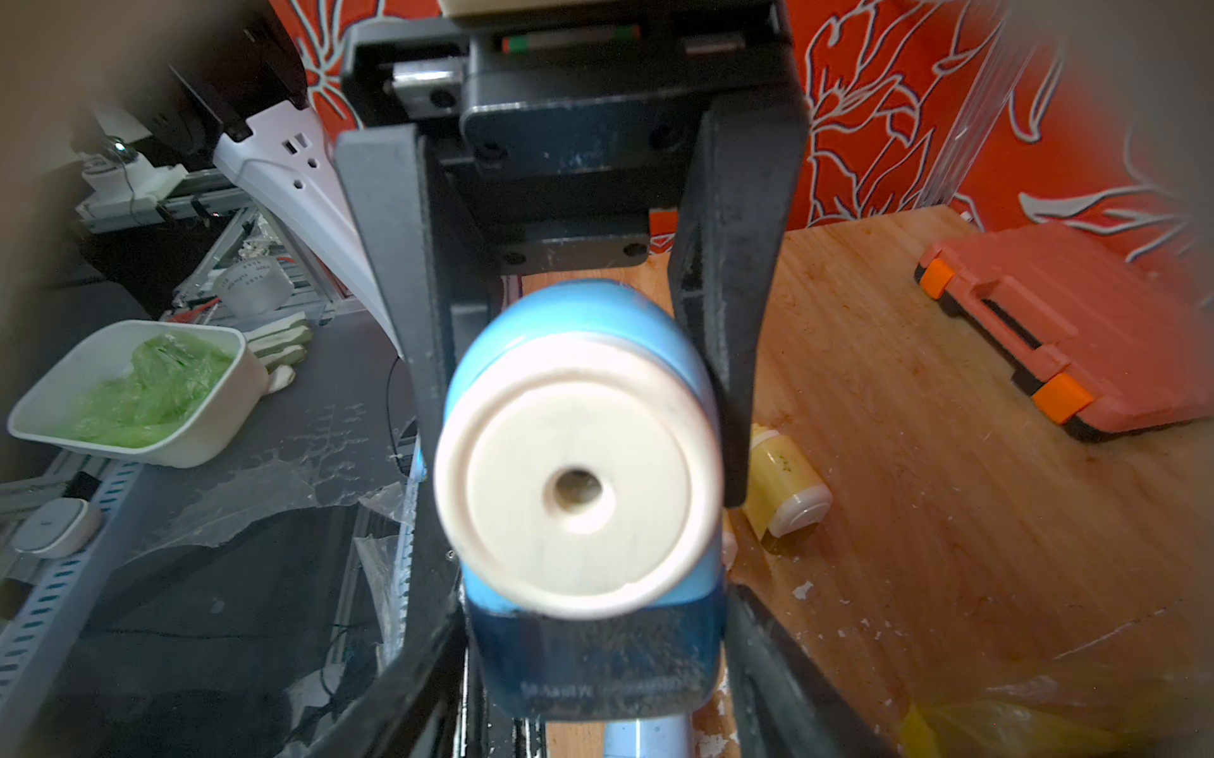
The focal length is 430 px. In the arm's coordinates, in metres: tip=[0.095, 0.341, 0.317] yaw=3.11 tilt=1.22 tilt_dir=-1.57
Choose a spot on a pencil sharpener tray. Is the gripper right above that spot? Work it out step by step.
Pencil sharpener tray: pixel (597, 664)
Spot straight below the gripper: (596, 611)
Error right in the image ≈ 0.001 m
Error up in the image ≈ -0.011 m
Image right, in the arm's axes = (cos(yaw), sin(yaw)) = (cos(3.11), sin(3.11)) = (-1.000, 0.032)
Image up, in the arm's axes = (-sin(yaw), cos(yaw)) = (-0.032, -1.000)
Move = error right × image right + error up × image up = 0.001 × (-1.000, 0.032) + (-0.011) × (-0.032, -1.000) = (-0.001, 0.011) m
Target = tip + move = (0.095, 0.341) + (-0.001, 0.011) = (0.094, 0.352) m
Length of the move = √((-0.001)² + 0.011²) = 0.011 m
Lined up (within 0.02 m)? 0.011 < 0.02, so yes
